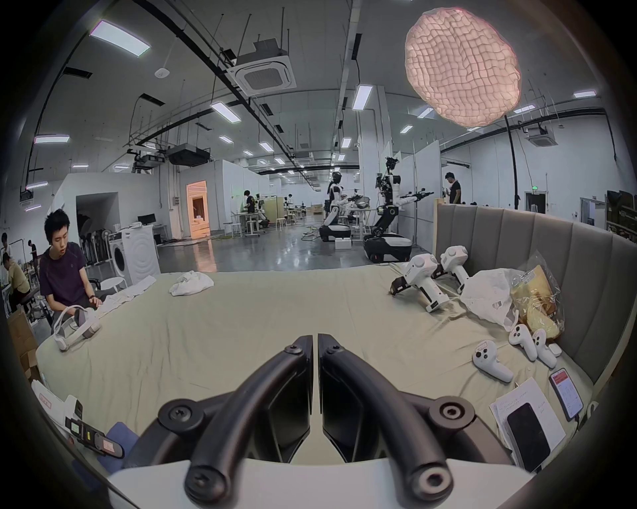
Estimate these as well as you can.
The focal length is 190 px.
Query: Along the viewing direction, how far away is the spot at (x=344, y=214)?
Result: 422.3cm
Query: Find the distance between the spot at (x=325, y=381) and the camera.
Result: 7.5cm
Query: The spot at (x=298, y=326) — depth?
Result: 55.0cm
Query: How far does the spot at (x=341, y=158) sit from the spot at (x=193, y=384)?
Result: 770.1cm
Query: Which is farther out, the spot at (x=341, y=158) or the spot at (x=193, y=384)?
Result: the spot at (x=341, y=158)
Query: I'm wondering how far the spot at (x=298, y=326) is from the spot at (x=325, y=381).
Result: 50.5cm
